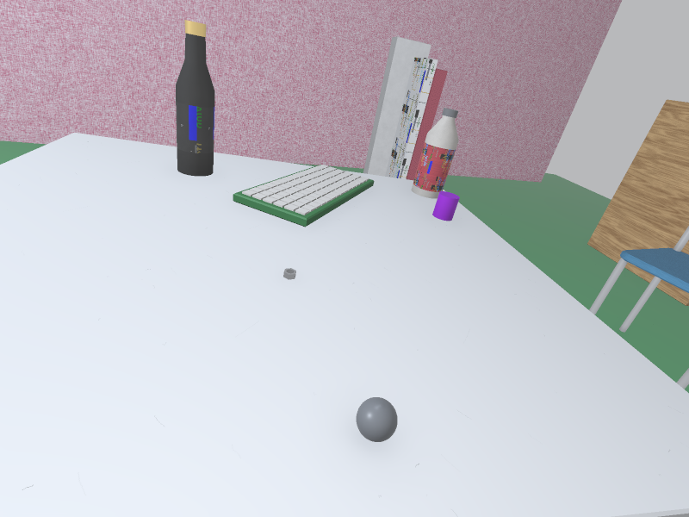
farther one between the keyboard at pixel (305,194) and the bottle at pixel (437,156) - the bottle
the spot at (538,333) camera distance - 408 mm
the cylinder at pixel (445,206) depth estimate - 674 mm
extra depth of the spot at (171,152) over the spot at (133,206) - 245 mm
estimated depth of the spot at (71,394) - 241 mm
